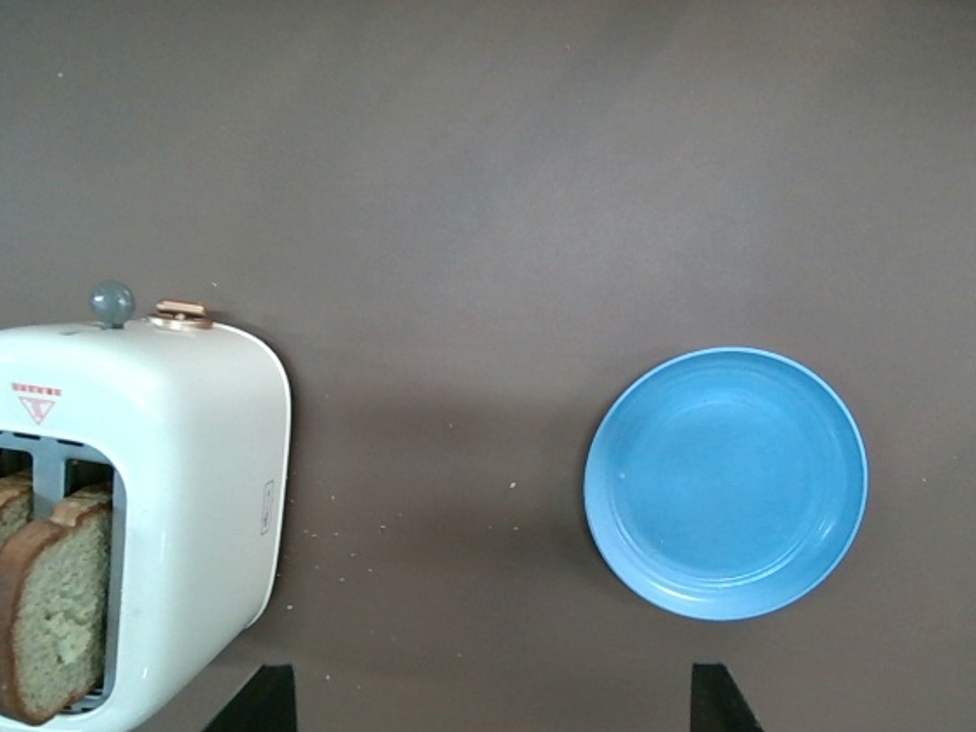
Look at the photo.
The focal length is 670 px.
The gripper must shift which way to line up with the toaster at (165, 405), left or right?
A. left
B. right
A
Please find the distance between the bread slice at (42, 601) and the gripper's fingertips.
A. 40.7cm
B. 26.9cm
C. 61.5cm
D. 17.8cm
B
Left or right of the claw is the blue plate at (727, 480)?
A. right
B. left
A
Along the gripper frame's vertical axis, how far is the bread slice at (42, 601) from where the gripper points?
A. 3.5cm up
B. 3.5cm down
B
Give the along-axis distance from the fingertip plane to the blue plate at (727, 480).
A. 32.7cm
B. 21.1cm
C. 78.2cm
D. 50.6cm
A
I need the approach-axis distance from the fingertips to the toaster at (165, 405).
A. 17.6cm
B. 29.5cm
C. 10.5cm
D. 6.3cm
A
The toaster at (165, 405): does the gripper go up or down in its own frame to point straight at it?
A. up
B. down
A
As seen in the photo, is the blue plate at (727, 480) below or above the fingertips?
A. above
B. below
A
